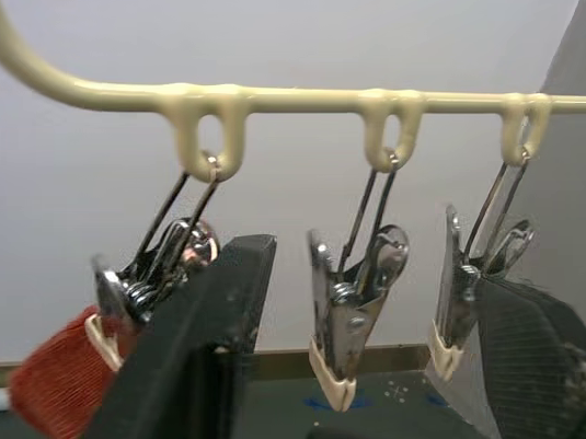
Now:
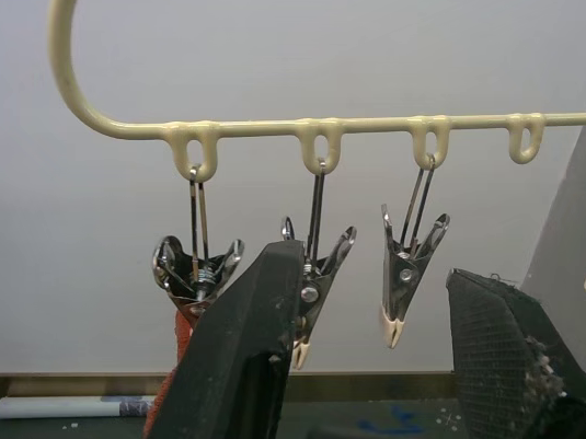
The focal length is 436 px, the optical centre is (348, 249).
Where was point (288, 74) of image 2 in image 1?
[235, 35]
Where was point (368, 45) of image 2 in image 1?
[322, 8]
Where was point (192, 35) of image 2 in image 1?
out of view
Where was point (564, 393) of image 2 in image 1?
on the gripper
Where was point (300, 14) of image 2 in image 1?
out of view
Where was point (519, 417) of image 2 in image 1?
on the gripper
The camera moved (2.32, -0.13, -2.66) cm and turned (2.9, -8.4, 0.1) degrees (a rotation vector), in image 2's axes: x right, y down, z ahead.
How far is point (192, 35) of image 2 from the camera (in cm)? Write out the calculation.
In image 1: out of view, so can't triangulate
Depth ≈ 59.9 cm
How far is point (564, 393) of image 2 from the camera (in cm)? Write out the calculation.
In image 1: it moves with the camera, so can't triangulate
Depth ≈ 6.5 cm
